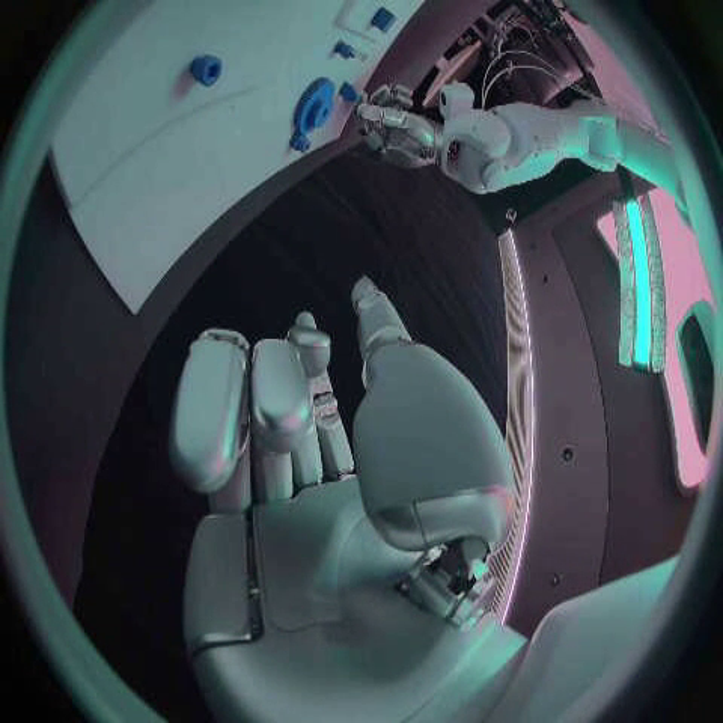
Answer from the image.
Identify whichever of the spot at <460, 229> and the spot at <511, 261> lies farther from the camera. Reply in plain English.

That would be the spot at <511, 261>.

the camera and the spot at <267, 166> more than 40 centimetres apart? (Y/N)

N

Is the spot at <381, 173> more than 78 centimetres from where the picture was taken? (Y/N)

Y

